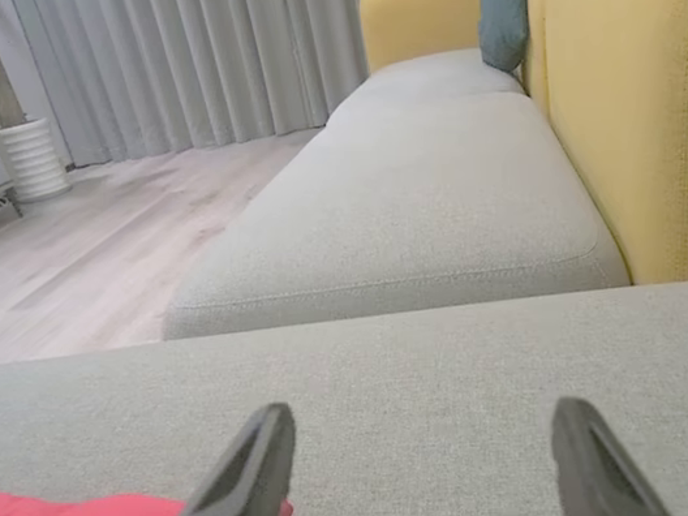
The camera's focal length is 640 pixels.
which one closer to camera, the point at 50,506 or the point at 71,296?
point at 50,506
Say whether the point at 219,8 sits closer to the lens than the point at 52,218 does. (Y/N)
N
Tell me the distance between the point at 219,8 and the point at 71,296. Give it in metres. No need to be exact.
2.44
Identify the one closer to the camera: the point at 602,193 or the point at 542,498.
point at 542,498
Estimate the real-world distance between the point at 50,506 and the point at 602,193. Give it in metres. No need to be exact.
0.75
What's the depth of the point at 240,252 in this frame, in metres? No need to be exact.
0.86
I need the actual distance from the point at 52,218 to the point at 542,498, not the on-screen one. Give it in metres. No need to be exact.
3.17
